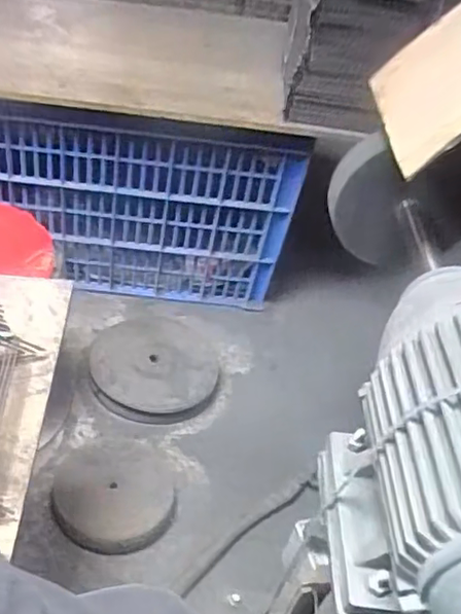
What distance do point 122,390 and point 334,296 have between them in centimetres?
59.9

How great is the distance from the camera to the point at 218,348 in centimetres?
147.7

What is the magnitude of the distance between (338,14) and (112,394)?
0.846 m

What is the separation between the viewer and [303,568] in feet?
2.685

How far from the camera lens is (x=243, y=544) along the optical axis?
3.581 ft

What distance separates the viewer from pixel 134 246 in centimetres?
151.0

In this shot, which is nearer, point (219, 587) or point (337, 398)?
point (219, 587)

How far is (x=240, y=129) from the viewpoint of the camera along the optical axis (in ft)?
4.383

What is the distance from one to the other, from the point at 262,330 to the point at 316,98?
0.525 meters

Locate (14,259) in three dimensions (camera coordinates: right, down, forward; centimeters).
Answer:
(-37.4, -8.2, 105.8)

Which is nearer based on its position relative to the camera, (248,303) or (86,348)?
(86,348)

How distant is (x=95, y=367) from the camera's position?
4.458 feet

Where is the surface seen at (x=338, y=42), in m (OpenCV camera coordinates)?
(0.196, -0.494, 1.267)

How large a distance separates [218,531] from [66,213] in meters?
0.796

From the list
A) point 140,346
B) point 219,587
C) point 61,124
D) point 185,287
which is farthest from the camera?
point 185,287

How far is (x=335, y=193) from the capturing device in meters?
0.904

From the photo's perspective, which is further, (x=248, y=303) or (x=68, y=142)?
(x=248, y=303)

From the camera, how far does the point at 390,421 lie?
0.545 metres

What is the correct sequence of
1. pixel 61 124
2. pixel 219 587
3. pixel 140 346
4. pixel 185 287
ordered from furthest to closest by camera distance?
1. pixel 185 287
2. pixel 140 346
3. pixel 61 124
4. pixel 219 587

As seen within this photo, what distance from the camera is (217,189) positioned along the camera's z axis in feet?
4.713

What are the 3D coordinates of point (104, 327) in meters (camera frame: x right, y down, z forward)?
(-0.304, 0.050, 1.479)

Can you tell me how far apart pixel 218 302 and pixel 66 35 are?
0.718 meters

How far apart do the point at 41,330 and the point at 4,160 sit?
73.8cm
